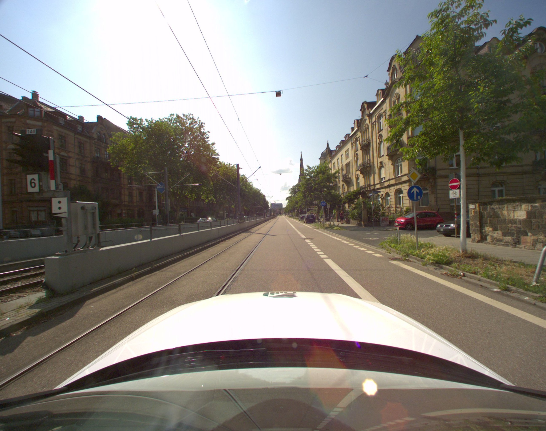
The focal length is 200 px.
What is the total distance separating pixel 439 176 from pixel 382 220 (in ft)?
23.3

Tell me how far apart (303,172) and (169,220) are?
16.1m

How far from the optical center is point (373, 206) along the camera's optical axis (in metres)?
21.3

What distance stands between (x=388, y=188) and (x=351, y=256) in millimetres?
23819

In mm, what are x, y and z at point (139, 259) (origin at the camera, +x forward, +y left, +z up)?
(6135, 4130, -1352)

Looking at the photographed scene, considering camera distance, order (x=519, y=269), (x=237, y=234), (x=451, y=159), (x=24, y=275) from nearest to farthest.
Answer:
1. (x=519, y=269)
2. (x=451, y=159)
3. (x=24, y=275)
4. (x=237, y=234)

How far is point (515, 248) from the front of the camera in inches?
286

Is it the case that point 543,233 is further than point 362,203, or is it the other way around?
point 362,203

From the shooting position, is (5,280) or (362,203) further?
(362,203)

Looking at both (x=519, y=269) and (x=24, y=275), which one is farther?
(x=24, y=275)

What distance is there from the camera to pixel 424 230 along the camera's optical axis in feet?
53.9

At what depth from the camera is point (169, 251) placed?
7772 mm

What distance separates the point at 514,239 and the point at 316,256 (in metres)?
7.21

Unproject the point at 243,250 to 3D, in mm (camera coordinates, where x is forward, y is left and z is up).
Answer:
(8923, 1473, -1575)

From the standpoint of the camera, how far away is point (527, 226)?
275 inches

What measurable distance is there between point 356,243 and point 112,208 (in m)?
45.1

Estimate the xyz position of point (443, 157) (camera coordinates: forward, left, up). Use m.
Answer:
(6.26, -5.10, 1.71)

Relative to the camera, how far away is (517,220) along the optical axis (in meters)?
7.31

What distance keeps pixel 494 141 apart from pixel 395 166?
2282 centimetres

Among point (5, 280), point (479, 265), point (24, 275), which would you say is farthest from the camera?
point (24, 275)

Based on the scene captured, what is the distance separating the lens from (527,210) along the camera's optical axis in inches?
275

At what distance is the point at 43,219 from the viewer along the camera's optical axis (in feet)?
90.3

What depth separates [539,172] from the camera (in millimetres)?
19956
